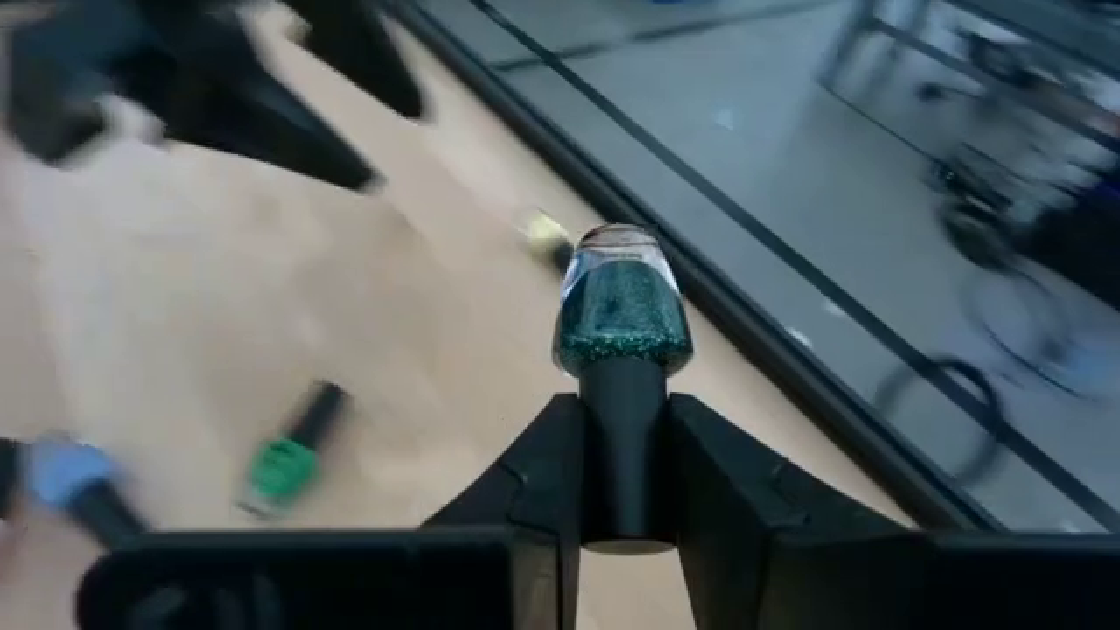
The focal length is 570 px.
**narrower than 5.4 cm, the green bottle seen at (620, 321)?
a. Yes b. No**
a. Yes

